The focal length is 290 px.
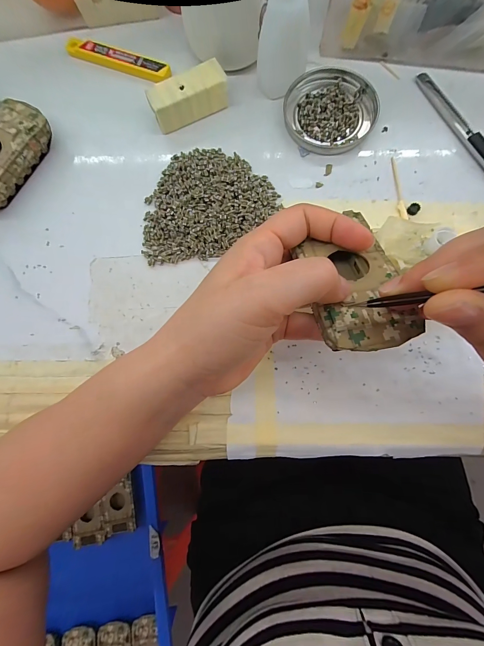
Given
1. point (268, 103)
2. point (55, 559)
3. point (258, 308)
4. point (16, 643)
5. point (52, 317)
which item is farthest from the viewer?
point (55, 559)

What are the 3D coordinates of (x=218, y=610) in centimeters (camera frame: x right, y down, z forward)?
(-2.1, 25.9, 26.5)

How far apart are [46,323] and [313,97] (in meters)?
0.30

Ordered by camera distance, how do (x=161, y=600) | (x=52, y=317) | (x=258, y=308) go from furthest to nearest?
1. (x=161, y=600)
2. (x=52, y=317)
3. (x=258, y=308)

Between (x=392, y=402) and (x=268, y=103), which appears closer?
(x=392, y=402)

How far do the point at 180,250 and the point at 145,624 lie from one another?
0.55m

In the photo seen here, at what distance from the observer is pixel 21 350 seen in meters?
0.23

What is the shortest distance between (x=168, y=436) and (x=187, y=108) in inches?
10.38

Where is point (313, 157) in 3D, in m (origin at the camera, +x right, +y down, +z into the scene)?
(0.062, -0.143, 0.255)

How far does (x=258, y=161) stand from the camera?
25.5cm

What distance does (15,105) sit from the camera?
0.25m

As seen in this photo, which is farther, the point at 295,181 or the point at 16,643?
the point at 295,181

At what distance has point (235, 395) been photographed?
0.22 meters

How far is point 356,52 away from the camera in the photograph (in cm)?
26.7

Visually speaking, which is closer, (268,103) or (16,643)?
(16,643)

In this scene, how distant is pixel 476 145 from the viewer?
244 millimetres

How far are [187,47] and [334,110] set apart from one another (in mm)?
148

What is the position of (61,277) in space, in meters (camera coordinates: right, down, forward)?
(-0.151, -0.037, 0.244)

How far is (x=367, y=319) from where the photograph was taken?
147mm

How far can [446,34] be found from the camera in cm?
24.1

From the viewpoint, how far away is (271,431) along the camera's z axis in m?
0.21

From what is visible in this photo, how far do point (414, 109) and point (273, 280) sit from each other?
26.0cm

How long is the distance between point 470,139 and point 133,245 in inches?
11.65
